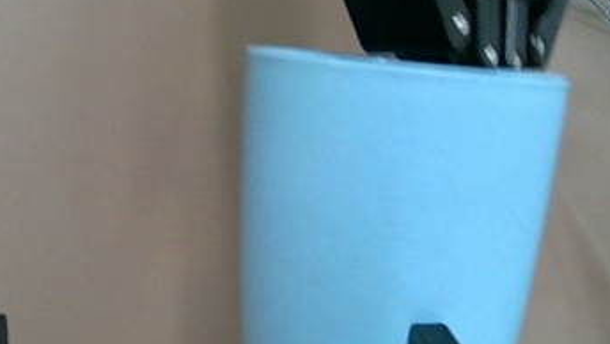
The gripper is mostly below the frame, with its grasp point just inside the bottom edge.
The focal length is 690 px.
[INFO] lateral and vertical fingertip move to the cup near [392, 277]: right 40mm / up 20mm
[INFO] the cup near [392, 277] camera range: 146mm
